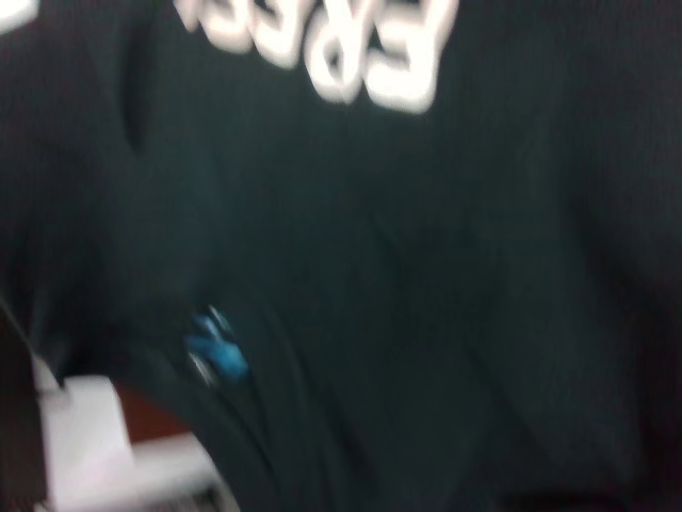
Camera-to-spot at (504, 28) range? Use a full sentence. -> Along the camera's viewing axis, the spot at (504, 28) is 23.2 cm out.
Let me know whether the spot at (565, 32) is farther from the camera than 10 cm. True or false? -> True.
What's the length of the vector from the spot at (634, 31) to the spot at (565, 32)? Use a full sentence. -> The Euclidean distance from the spot at (634, 31) to the spot at (565, 32) measures 2.2 cm.
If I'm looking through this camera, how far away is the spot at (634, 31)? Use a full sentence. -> From where the picture was taken, the spot at (634, 31) is about 20.6 cm away.
